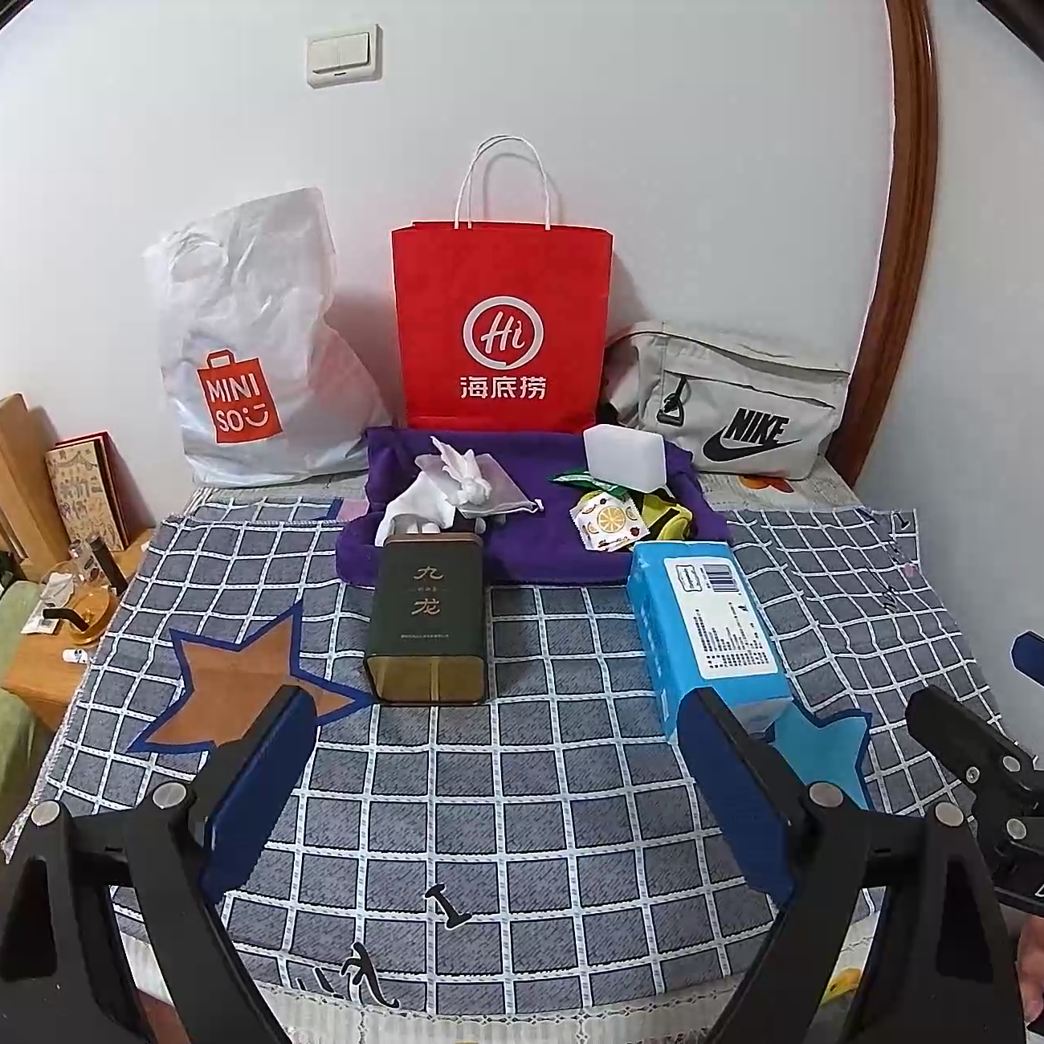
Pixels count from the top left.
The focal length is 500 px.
Compare the depth of the checked cloth near [506, 804] and the grey Nike bag near [739, 402]. Which is farther? -> the grey Nike bag
depth from camera for the dark tin
No need to be exact. Write numbers in words. -> thirty-two centimetres
Would you mind estimating how wide the white block is? No need to be exact. Write numbers in words. -> five centimetres
Compare the orange star with the red paper bag near [500, 330]: which one is closer to the camera? -> the orange star
distance from camera to the yellow-green cloth near [666, 515]? No need to be exact. Write numbers in words. -> forty-six centimetres
Compare the depth of the blue tissue pack and the fruit-print packet. Which is farther? -> the fruit-print packet
